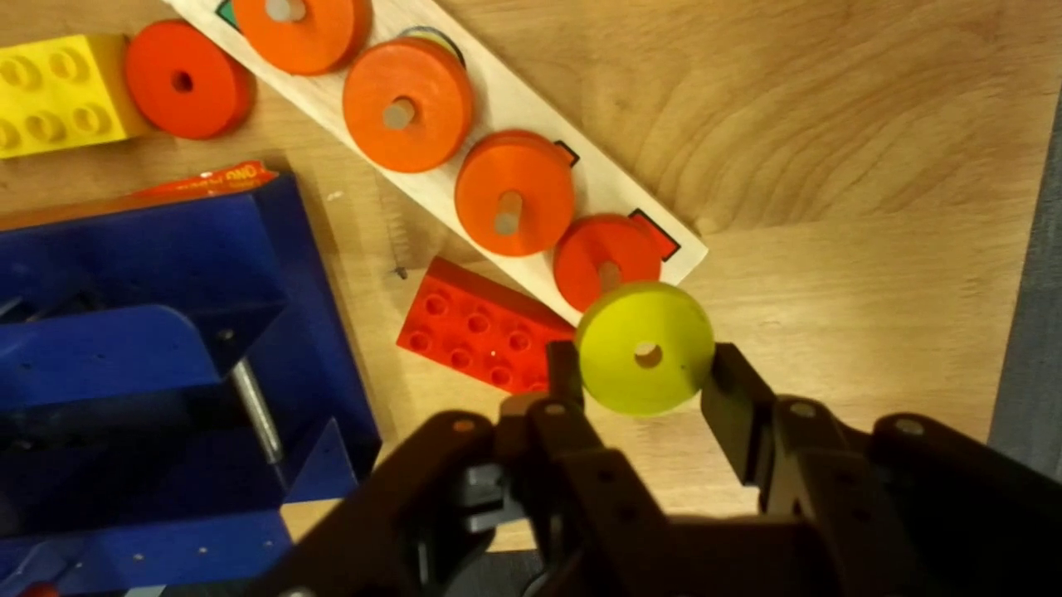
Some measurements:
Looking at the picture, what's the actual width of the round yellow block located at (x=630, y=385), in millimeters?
35 mm, roughly.

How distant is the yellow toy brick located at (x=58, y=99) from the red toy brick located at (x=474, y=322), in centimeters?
The distance is about 15.0 cm.

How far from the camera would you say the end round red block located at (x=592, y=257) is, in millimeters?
The camera is 205 mm from the end round red block located at (x=592, y=257).

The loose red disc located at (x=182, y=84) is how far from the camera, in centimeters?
The depth is 20.1 cm.

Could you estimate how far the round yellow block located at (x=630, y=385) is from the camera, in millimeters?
158 mm from the camera.

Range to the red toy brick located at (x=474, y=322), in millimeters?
Approximately 222 mm.

